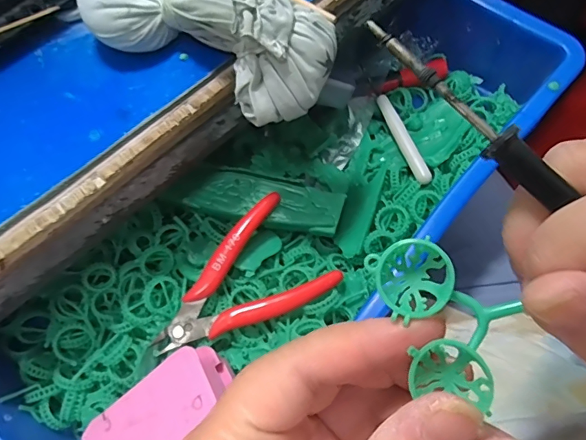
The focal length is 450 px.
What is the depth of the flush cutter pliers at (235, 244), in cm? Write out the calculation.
Edges: (154, 355), (342, 273)
Real size across the view ≈ 13.2 cm
Apparent size = √((342 - 154)² + (355 - 273)²) = 205 px
Depth = focal length × real size / apparent size = 450 × 13.2 / 205 = 29.0 cm
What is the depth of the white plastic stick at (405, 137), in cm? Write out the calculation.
Edges: (378, 95), (427, 183)
Real size across the view ≈ 7.7 cm
Apparent size = √((427 - 378)² + (183 - 95)²) = 101 px
Depth = focal length × real size / apparent size = 450 × 7.7 / 101 = 34.3 cm
